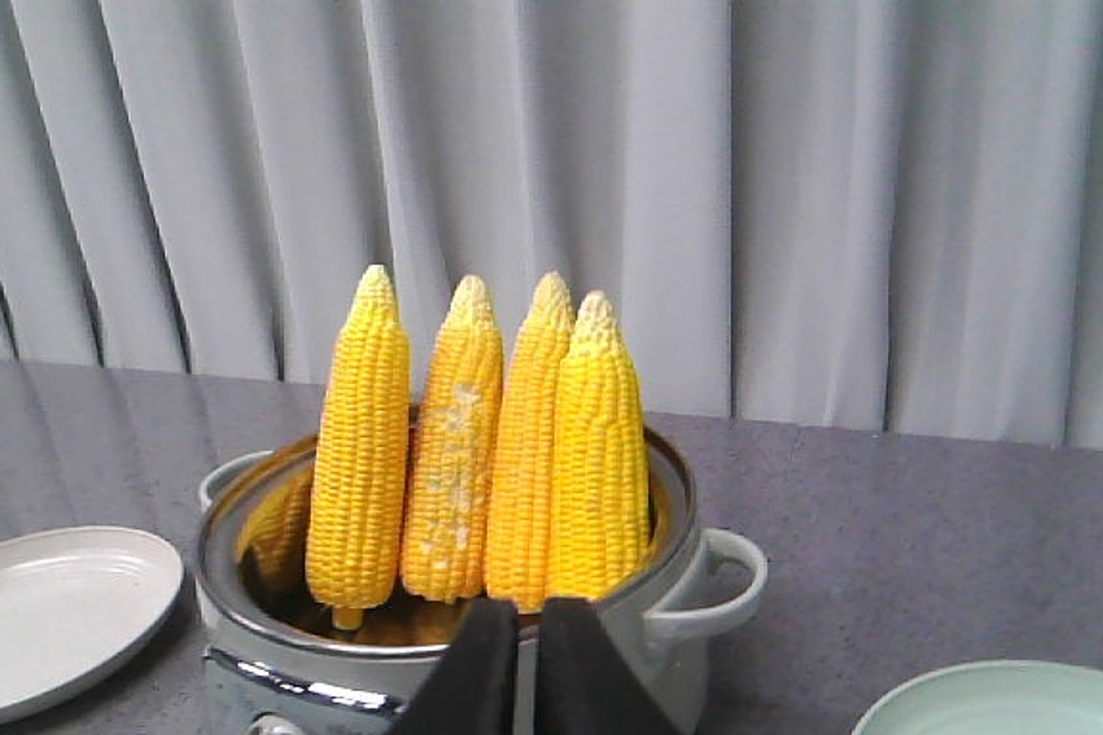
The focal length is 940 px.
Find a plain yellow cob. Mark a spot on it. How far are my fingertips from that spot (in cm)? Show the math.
Where the fingertips would meet: at (526, 667), depth: about 12.0 cm
Plain yellow cob: at (365, 417), depth: about 49.1 cm
Forward = object depth - fingertip depth = 49.1 - 12.0 = 37.1 cm
Right of the fingertips: about -8.4 cm
Down from the fingertips: about -3.7 cm
Total distance = sqrt(forward^2 + right^2 + down^2) = sqrt(37.1^2 + (-8.4)^2 + (-3.7)^2) = 38.2 cm
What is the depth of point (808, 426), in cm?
79.2
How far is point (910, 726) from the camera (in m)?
0.46
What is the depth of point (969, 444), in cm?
73.7
